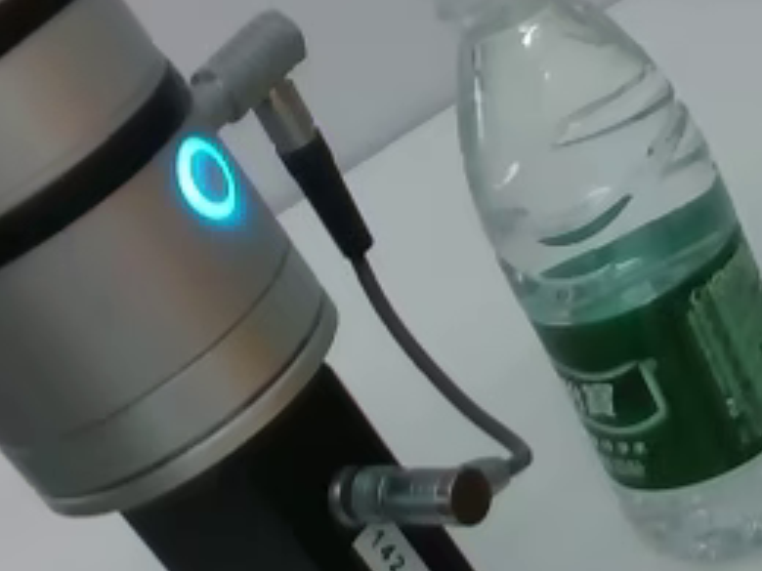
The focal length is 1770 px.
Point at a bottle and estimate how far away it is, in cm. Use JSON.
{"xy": [605, 200], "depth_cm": 42.1}
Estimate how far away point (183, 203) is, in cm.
26.9
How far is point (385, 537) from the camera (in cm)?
30.2
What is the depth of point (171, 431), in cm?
27.3
